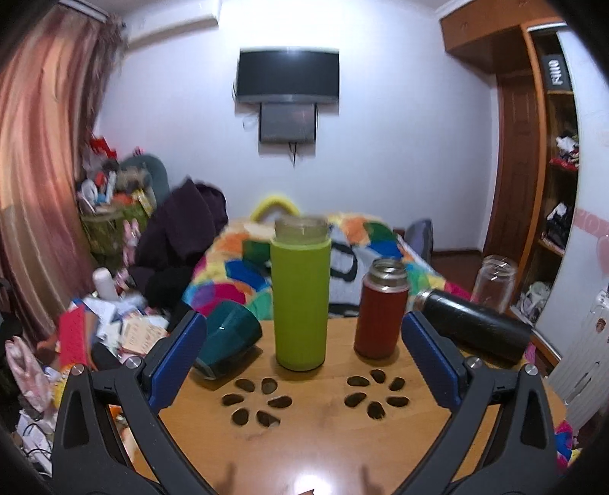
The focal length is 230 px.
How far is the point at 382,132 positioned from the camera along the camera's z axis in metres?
1.637

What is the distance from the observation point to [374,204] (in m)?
1.865

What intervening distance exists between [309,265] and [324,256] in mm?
19

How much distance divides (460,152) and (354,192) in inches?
46.41

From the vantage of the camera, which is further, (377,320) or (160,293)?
(160,293)

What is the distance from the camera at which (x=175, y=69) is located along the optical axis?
4.129 feet

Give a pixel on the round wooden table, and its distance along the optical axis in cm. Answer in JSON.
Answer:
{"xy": [316, 427], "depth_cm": 18.6}

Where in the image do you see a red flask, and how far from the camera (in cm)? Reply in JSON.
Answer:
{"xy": [381, 310], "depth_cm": 25.7}

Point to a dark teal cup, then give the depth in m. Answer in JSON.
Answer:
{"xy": [228, 337], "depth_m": 0.246}

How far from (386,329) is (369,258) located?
38.3 centimetres

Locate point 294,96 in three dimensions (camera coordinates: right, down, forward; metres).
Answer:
(-0.078, -1.071, 1.431)

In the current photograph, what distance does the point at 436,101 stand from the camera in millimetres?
1538

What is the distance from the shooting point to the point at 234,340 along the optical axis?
0.249 m

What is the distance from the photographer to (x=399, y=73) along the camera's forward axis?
4.697 ft

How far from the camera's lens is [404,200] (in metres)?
1.873

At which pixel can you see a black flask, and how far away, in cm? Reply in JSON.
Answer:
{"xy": [476, 328], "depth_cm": 25.6}

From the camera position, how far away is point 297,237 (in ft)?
0.736

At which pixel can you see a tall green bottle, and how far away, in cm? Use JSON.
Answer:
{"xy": [301, 293], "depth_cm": 23.4}

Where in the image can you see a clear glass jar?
(495, 282)

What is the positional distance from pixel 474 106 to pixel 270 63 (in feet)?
6.445

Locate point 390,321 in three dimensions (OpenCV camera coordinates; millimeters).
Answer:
(103, 91, 261)

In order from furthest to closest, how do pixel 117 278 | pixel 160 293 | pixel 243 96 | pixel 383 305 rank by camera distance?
1. pixel 243 96
2. pixel 117 278
3. pixel 160 293
4. pixel 383 305

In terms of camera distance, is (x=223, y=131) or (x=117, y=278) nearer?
(x=117, y=278)
